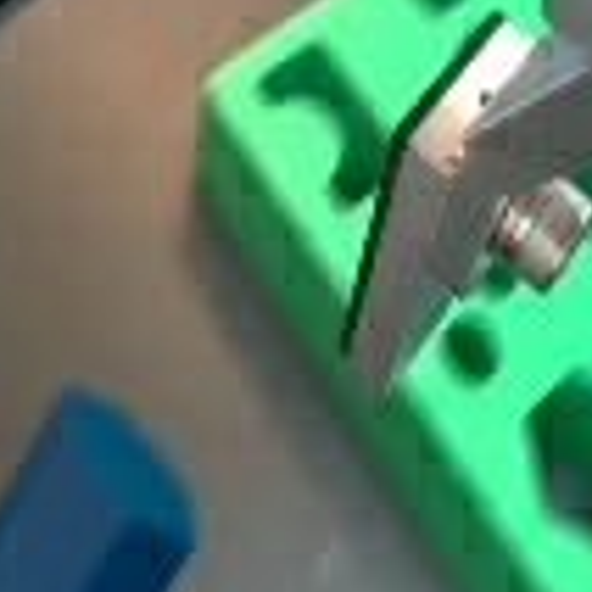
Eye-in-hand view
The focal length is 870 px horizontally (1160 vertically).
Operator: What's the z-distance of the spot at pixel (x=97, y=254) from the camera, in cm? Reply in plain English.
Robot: The distance between the lens and the spot at pixel (x=97, y=254) is 39.1 cm.
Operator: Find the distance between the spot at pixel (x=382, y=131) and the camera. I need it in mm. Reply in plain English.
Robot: The range from the camera to the spot at pixel (x=382, y=131) is 387 mm.
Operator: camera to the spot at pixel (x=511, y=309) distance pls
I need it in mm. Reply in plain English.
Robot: The spot at pixel (x=511, y=309) appears at a camera distance of 359 mm.
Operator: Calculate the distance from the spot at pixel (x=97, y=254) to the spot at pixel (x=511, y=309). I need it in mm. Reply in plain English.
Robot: The straight-line distance between the spot at pixel (x=97, y=254) and the spot at pixel (x=511, y=309) is 176 mm.
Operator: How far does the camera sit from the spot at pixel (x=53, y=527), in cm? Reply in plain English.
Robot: The spot at pixel (x=53, y=527) is at a depth of 22.1 cm.
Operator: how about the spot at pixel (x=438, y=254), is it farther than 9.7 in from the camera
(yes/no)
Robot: no
